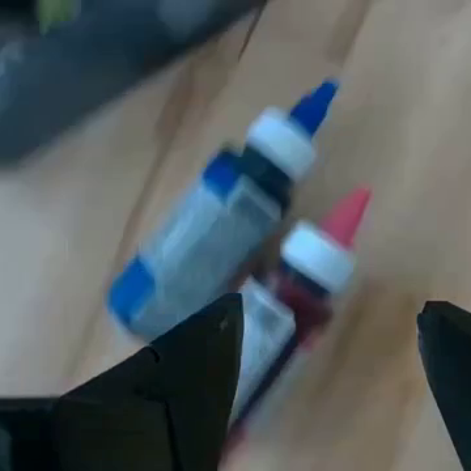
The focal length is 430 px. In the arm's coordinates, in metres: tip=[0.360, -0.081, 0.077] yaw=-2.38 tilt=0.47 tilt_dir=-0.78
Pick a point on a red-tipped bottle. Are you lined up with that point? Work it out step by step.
Red-tipped bottle: at (285, 296)
Going straight down, the gripper lands at: (324, 307)
Offset right in the image ~ -0.013 m
Offset up in the image ~ 0.004 m
Image right, in the arm's axes = (cos(yaw), sin(yaw)) = (cos(-2.38), sin(-2.38)) = (-0.724, -0.690)
Image up, in the arm's axes = (-sin(yaw), cos(yaw)) = (0.690, -0.724)
Move = offset right * image right + offset up * image up = -0.013 * (-0.724, -0.690) + 0.004 * (0.690, -0.724) = (0.012, 0.006) m
Goal = tip + move = (0.360, -0.081) + (0.012, 0.006) = (0.372, -0.075) m
Length of the move = sqrt(0.012**2 + 0.006**2) = 0.013 m
Lined up (within 0.02 m)? 0.013 < 0.02, so yes
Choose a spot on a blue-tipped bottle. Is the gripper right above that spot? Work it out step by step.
Blue-tipped bottle: at (181, 270)
Going straight down, the gripper lands at: (324, 307)
Offset right in the image ~ -0.051 m
Offset up in the image ~ 0.014 m
Image right, in the arm's axes = (cos(yaw), sin(yaw)) = (cos(-2.38), sin(-2.38)) = (-0.724, -0.690)
Image up, in the arm's axes = (-sin(yaw), cos(yaw)) = (0.690, -0.724)
Move = offset right * image right + offset up * image up = -0.051 * (-0.724, -0.690) + 0.014 * (0.690, -0.724) = (0.047, 0.025) m
Goal = tip + move = (0.360, -0.081) + (0.047, 0.025) = (0.407, -0.056) m
Length of the move = sqrt(0.047**2 + 0.025**2) = 0.053 m
Lined up (within 0.02 m)? 0.053 >= 0.02, so no
